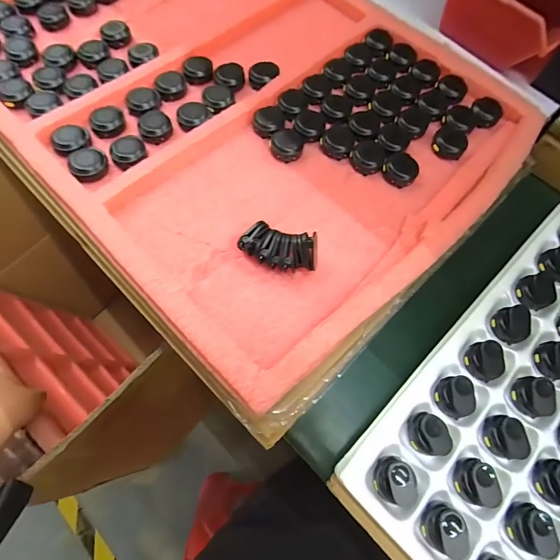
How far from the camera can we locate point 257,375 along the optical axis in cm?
23.2

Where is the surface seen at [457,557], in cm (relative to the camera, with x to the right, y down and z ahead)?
(12.0, 18.6, 24.0)

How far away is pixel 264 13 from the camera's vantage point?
1.257 ft

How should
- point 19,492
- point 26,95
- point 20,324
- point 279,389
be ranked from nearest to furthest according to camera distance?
point 279,389 < point 26,95 < point 19,492 < point 20,324

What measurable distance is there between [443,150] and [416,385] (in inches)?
8.32

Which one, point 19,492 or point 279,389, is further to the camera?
point 19,492

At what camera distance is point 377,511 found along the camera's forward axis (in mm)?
254

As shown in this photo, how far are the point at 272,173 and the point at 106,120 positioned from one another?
0.155 m

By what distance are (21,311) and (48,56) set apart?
20.27 inches

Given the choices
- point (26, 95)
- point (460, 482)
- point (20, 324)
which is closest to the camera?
point (460, 482)

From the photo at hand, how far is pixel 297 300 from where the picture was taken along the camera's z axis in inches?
10.58

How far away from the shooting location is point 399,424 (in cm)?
27.9

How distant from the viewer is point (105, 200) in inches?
10.89

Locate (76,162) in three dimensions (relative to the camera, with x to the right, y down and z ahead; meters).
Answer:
(-0.167, -0.097, 0.293)

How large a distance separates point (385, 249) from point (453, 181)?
0.314 ft

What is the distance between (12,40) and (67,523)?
101.6 centimetres

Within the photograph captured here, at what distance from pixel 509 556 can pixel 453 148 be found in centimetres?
32.3

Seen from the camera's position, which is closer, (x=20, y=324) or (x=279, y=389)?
(x=279, y=389)

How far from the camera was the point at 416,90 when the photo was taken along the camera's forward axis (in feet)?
1.151

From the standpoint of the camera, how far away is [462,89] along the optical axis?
0.352 meters

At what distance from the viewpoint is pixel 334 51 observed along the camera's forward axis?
1.197 feet

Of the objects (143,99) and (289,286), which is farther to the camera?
(143,99)

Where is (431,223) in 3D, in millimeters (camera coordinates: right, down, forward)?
(122, -45, 288)
